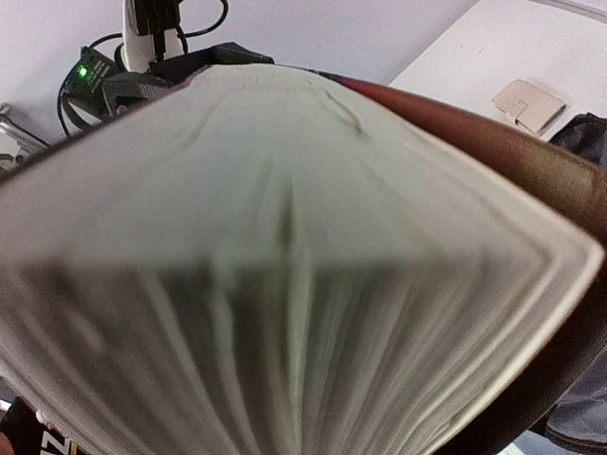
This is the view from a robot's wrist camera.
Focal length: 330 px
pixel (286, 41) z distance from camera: 0.619 meters
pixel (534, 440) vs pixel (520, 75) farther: pixel (520, 75)
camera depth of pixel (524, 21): 0.451 meters
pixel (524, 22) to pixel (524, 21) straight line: 0.004 meters
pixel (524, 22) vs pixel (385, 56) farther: pixel (385, 56)
